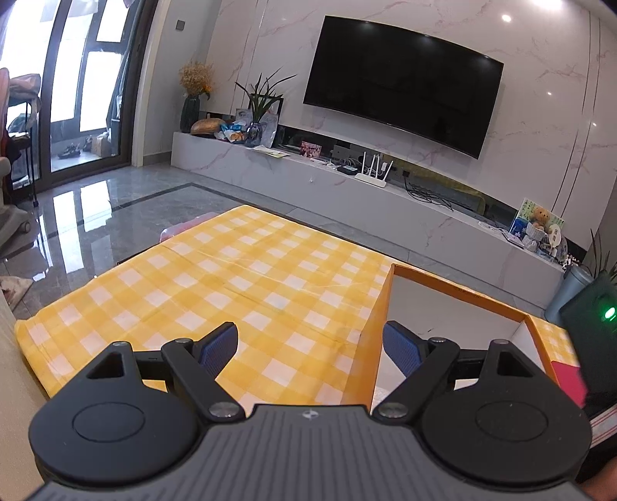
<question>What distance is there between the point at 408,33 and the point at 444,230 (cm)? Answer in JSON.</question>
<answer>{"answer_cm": 127.6}</answer>
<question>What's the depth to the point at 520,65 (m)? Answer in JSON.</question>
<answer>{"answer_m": 1.160}</answer>
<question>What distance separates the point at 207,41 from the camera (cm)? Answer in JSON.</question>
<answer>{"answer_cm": 188.9}</answer>
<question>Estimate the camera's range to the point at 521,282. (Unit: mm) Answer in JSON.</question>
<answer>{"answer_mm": 1499}</answer>
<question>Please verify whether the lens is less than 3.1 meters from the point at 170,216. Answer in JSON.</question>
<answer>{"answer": true}</answer>
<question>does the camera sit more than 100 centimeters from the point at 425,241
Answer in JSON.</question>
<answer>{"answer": true}</answer>
